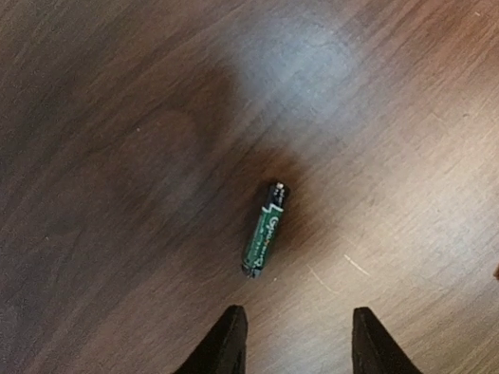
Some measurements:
Q1. How far ahead of your fingertips is the dark battery at pixel x=256, y=252, counting only the way the gripper faces? I need it in cm. Leave out the unit.
A1. 4.1

Q2. What lateral offset separates the dark battery at pixel x=256, y=252 from the gripper's fingertips? I need it in cm. Leave out the unit. Use signs: + is right.
A2. -1.8

